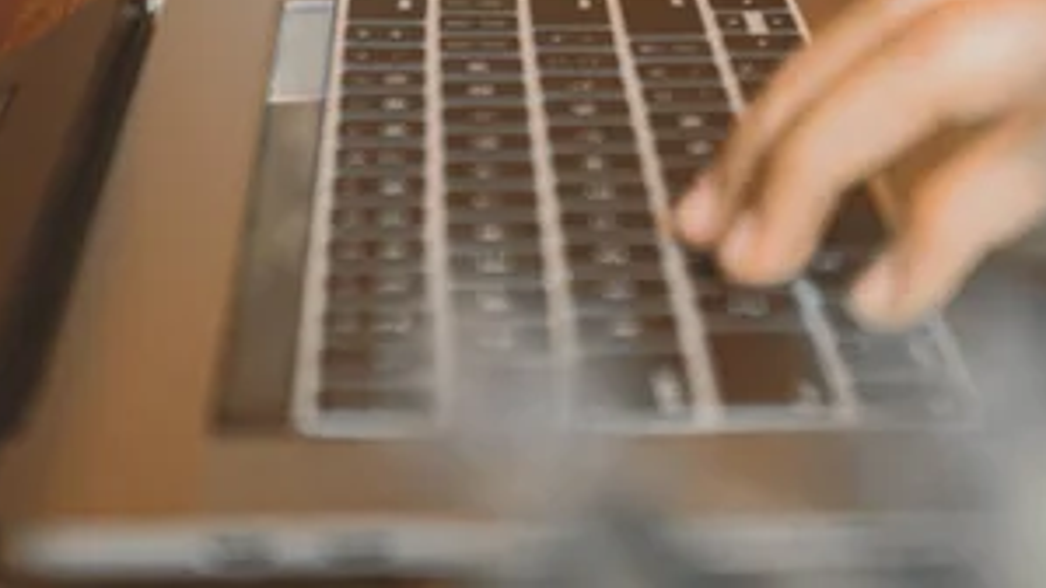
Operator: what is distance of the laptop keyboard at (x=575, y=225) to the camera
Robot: about 0.620 metres
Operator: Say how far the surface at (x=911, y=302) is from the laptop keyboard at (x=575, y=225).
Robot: about 0.075 metres
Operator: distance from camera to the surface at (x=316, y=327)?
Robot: about 0.587 metres
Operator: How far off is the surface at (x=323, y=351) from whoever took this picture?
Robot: about 0.580 metres
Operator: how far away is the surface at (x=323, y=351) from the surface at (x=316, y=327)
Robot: about 0.008 metres
